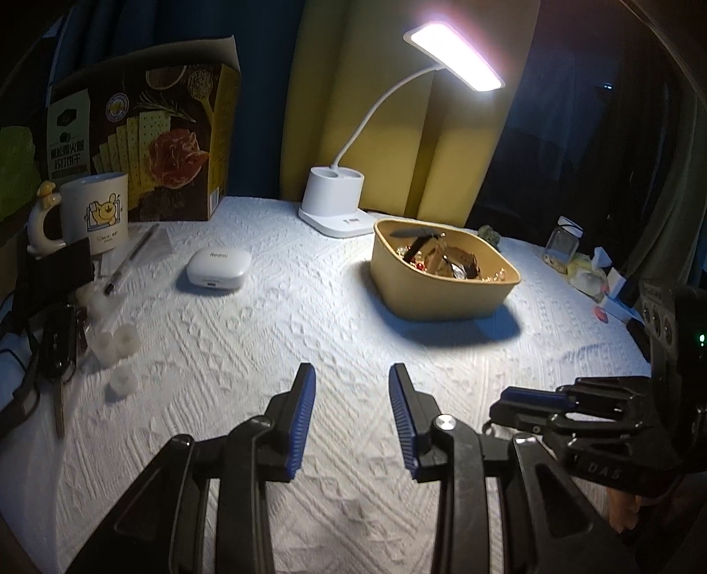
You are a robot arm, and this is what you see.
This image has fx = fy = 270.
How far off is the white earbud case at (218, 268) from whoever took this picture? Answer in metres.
Roughly 0.214 metres

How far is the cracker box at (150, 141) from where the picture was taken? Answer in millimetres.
Roughly 222 millimetres

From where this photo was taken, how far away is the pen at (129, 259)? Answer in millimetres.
Roughly 214 millimetres

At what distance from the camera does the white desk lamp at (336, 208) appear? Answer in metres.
Roughly 0.370 metres

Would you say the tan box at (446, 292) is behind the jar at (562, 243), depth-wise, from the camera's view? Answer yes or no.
No

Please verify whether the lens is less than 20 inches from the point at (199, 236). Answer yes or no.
Yes

